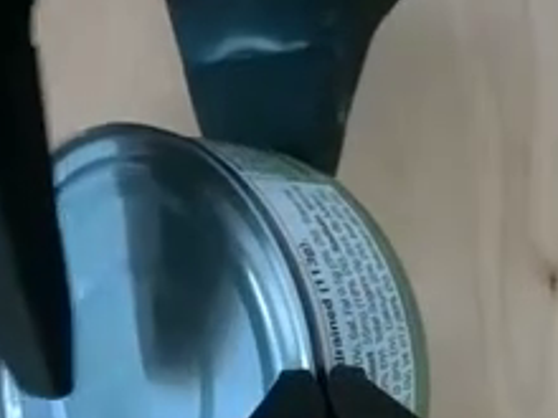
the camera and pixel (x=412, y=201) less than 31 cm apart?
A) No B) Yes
B
